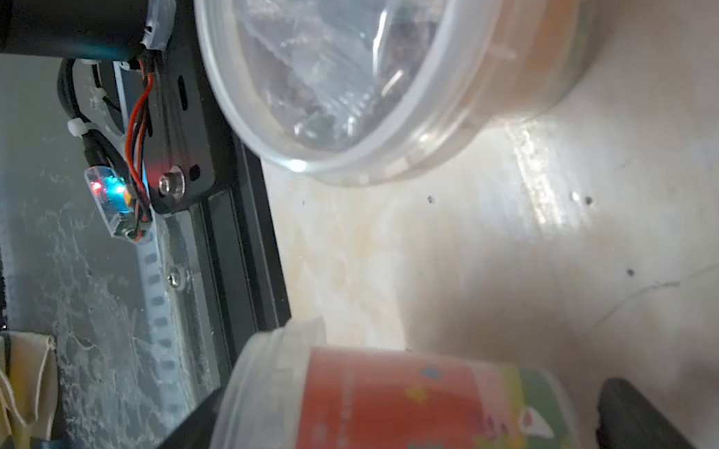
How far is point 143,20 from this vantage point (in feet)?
0.668

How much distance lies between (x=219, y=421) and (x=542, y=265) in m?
0.079

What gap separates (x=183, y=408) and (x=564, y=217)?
0.232 m

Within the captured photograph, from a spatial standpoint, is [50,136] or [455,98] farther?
[50,136]

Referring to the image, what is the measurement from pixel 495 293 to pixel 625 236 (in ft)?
0.128

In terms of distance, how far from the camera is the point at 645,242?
98 mm

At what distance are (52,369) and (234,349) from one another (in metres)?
0.291

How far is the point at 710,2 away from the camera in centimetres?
8.0

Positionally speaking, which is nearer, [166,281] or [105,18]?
[105,18]

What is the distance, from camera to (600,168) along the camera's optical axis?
102mm

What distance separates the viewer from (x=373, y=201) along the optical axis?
0.157 metres

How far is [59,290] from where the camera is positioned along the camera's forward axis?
42.1 cm

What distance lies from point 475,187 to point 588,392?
0.055m

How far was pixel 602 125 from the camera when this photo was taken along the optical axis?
0.327 feet

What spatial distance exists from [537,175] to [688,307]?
43mm

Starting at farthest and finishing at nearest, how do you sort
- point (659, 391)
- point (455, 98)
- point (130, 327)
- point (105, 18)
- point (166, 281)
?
point (130, 327) → point (166, 281) → point (105, 18) → point (659, 391) → point (455, 98)

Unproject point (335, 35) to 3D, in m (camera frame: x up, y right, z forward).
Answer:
(0.030, -0.004, 0.075)

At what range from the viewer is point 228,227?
0.737 ft

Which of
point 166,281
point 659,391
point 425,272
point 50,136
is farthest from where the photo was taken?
point 50,136

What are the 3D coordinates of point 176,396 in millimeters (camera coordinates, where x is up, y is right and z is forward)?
(-83, -94, 279)

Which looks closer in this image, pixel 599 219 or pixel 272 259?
pixel 599 219

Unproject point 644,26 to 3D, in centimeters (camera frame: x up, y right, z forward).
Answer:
(4.0, 6.3, 9.0)

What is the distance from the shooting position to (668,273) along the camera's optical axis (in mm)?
96
